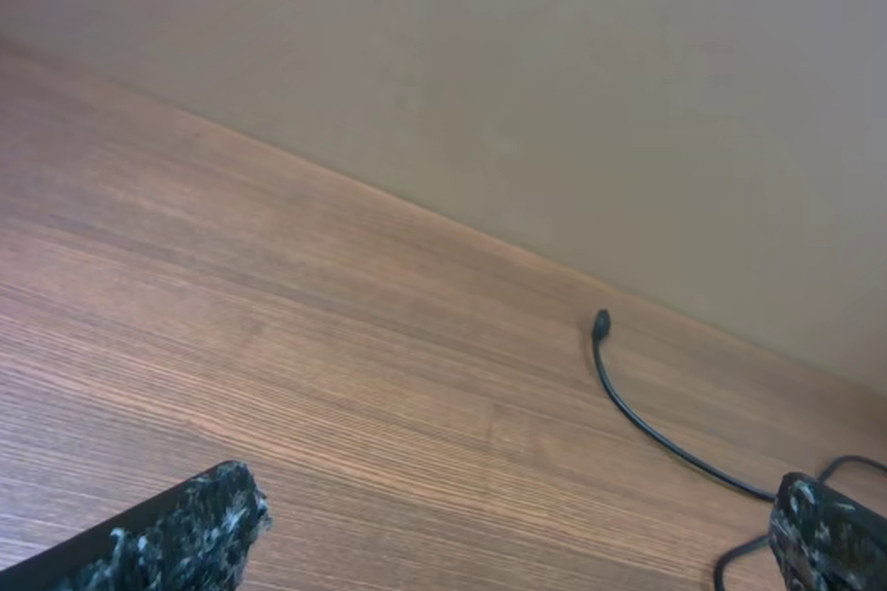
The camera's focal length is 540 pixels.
What is the distance that the fingertips are from the small black plug at [599, 332]? [centimetres] Answer in JSON.
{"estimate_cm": 44.0}

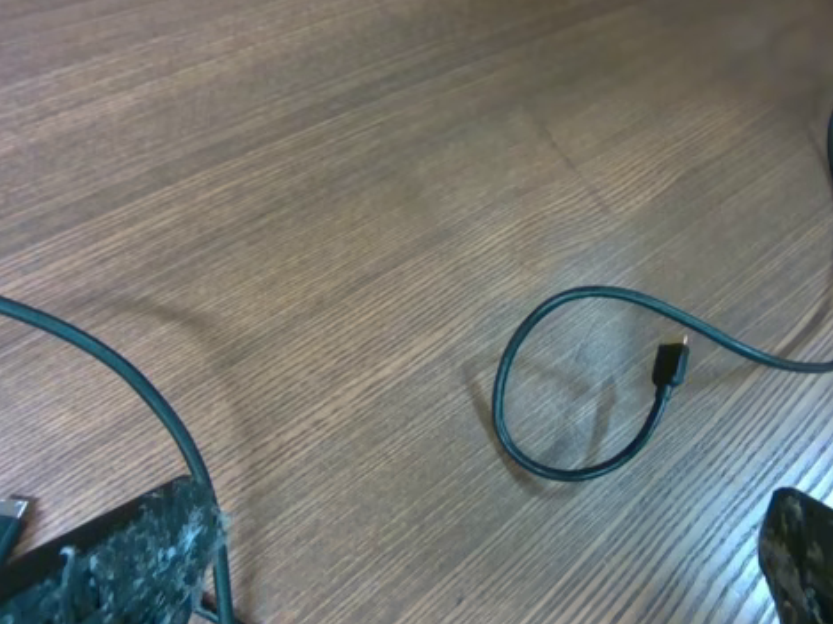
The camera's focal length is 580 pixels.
What is the distance that the fingertips are from the small black plug at [668, 370]? [centimetres] Answer in JSON.
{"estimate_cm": 22.3}

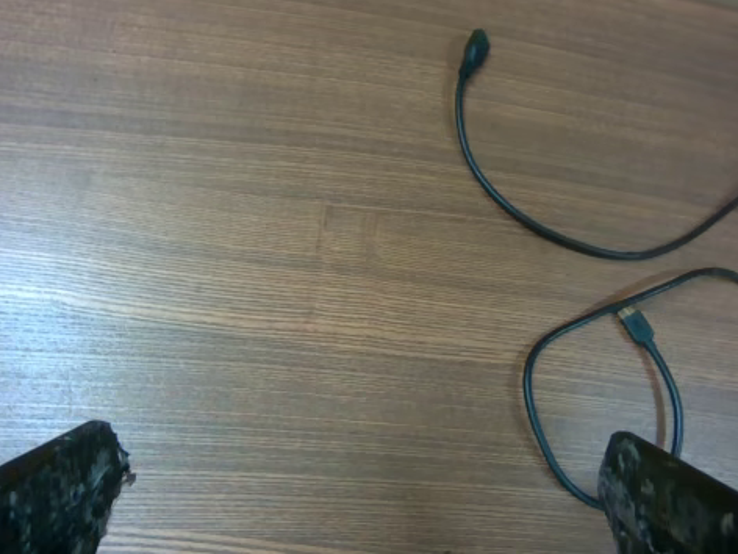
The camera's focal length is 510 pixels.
What is the distance that the fingertips are from the black plug at [479, 46]? [centimetres] Answer in JSON.
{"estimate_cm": 40.8}

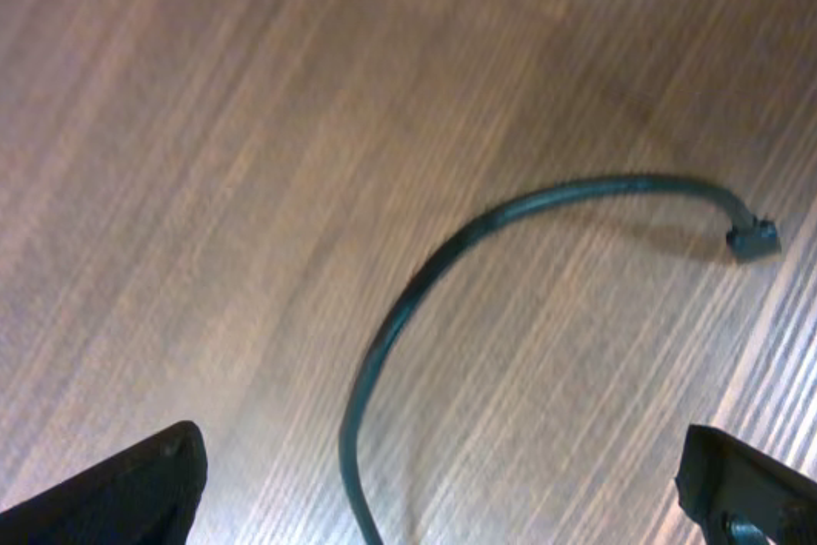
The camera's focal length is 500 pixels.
What is the distance that the fingertips are from the small black plug at [754, 244]? [centimetres] Answer in JSON.
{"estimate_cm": 15.7}

